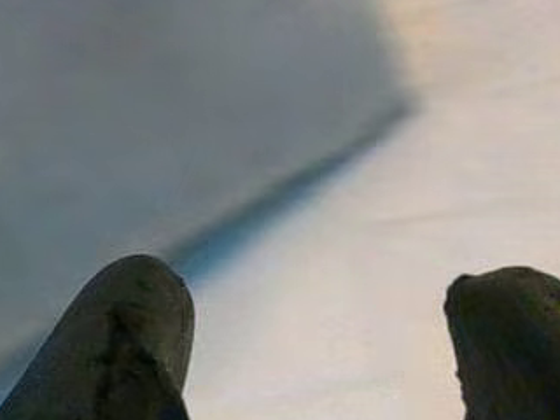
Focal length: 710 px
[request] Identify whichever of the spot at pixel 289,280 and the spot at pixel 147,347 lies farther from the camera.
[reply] Between the spot at pixel 289,280 and the spot at pixel 147,347, the greater distance from the camera belongs to the spot at pixel 289,280.
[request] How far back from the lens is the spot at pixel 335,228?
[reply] The spot at pixel 335,228 appears at a camera distance of 373 mm.
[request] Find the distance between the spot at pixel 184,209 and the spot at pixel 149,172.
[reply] The actual distance between the spot at pixel 184,209 and the spot at pixel 149,172 is close to 24 mm.
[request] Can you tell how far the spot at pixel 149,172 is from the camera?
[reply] From the look of it, the spot at pixel 149,172 is 273 mm from the camera.
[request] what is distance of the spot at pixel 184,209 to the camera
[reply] In camera coordinates, the spot at pixel 184,209 has a depth of 289 mm.
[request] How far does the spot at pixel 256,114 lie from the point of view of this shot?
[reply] The camera is separated from the spot at pixel 256,114 by 301 mm.
